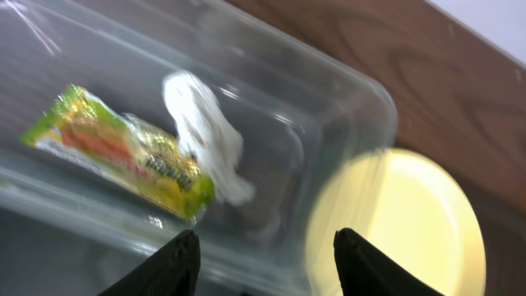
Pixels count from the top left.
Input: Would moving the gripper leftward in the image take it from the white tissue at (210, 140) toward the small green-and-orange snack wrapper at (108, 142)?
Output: Yes.
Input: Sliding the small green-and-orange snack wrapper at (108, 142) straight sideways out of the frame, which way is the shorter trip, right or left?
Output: Left.
